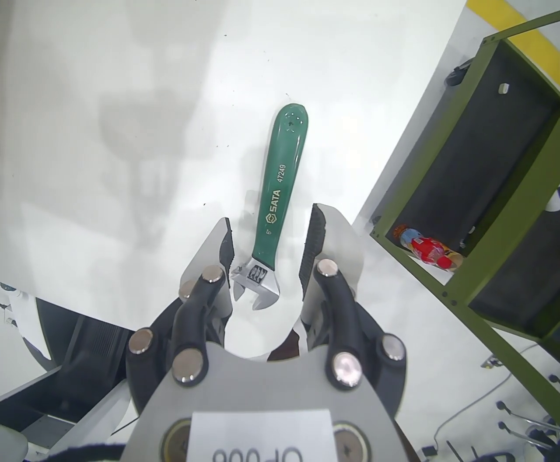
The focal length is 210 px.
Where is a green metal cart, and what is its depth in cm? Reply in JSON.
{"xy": [481, 174], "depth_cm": 63.4}
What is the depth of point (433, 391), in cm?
128.0
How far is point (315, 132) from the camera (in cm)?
13.6
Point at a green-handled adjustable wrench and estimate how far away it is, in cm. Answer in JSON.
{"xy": [280, 184], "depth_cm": 13.4}
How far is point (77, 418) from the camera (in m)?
0.532
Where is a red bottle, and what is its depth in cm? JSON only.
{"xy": [427, 251], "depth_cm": 56.6}
